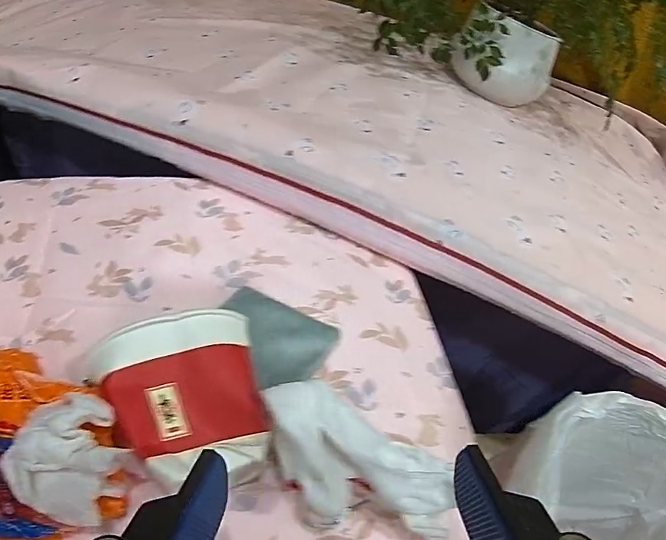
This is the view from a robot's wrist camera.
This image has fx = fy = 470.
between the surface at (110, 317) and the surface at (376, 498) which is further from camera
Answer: The surface at (110, 317) is the farther one.
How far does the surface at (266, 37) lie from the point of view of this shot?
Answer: It's 61.2 centimetres away.
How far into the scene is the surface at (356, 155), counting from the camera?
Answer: Depth: 40.2 centimetres.
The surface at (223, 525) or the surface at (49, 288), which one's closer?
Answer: That's the surface at (223, 525).
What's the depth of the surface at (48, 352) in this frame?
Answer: Estimated at 24.9 centimetres.
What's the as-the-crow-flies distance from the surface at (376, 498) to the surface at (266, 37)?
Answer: Roughly 60.5 centimetres in a straight line.
